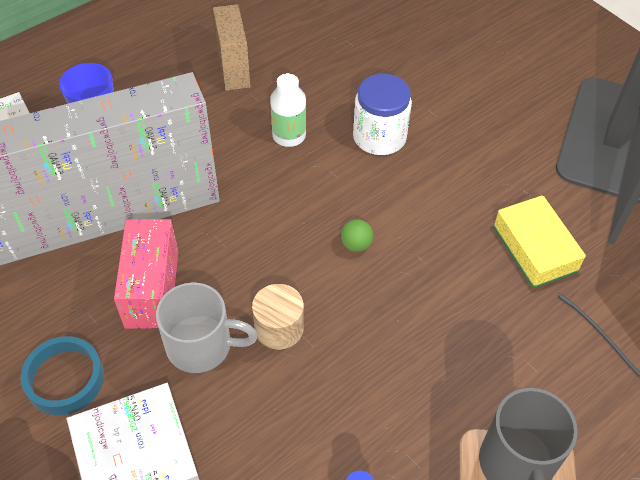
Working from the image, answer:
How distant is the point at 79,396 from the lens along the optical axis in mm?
959

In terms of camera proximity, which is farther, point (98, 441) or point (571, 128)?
point (571, 128)

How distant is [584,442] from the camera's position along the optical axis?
95.9cm

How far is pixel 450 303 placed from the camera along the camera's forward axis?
1065mm

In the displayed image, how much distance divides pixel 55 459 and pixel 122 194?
13.23 inches

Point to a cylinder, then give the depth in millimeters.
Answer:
(278, 316), 989 millimeters

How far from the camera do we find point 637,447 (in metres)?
0.96

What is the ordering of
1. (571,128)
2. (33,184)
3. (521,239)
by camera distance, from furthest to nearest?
1. (571,128)
2. (521,239)
3. (33,184)

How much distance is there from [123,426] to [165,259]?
0.671 ft

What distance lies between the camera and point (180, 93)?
1.00m

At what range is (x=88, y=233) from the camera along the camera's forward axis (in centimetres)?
110.5

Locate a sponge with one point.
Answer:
(538, 241)

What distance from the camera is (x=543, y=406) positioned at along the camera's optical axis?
72.9 cm

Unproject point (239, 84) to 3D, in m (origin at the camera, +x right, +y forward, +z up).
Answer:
(-0.123, 1.274, 0.238)

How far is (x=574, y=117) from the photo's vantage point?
4.075 feet

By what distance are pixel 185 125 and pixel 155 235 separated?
0.14 meters

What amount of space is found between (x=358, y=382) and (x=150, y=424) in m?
0.25

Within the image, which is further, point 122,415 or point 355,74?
point 355,74

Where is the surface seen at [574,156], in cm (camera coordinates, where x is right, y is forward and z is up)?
(36.7, 119.8, 12.0)
